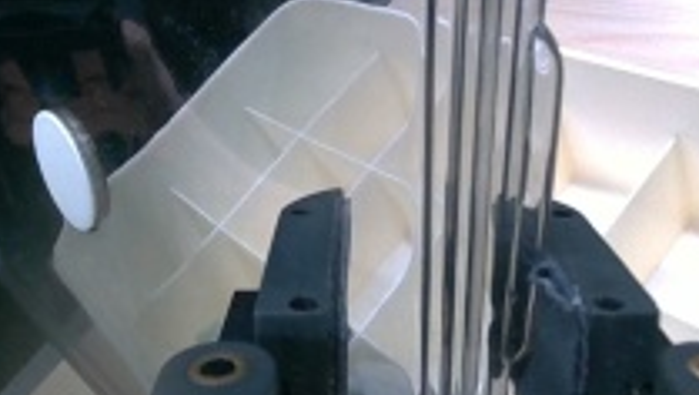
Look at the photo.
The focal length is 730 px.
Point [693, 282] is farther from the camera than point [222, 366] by 20.5 cm.
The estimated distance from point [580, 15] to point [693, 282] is 18.6 cm.
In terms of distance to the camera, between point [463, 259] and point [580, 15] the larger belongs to point [580, 15].
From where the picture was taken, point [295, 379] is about 7.3 cm away.
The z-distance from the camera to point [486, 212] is 8.3 cm.
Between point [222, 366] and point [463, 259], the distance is 3.1 cm.
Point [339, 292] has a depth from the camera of 8.0 cm.
